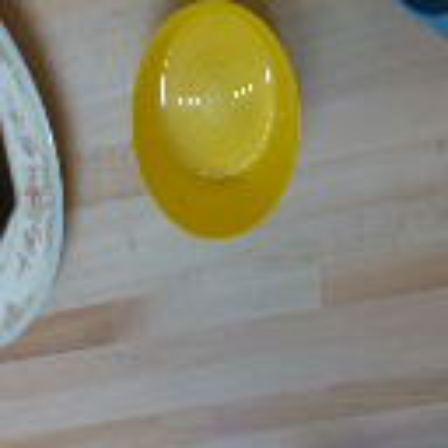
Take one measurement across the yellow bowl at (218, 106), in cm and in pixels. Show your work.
Real size ~ 12.2 cm
Opposite edges: (134, 120), (299, 120)
Size in the image = 299 - 134 = 165 px
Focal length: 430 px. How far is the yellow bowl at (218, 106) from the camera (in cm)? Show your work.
Depth = focal length * real size / size in the image = 430 * 12.2 / 165 = 31.8 cm
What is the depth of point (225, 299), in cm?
40.0
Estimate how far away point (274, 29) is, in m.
0.323
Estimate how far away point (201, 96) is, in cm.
33.9
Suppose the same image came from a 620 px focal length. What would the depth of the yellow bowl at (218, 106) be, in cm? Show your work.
Depth = focal length * real size / size in the image = 620 * 12.2 / 165 = 45.8 cm
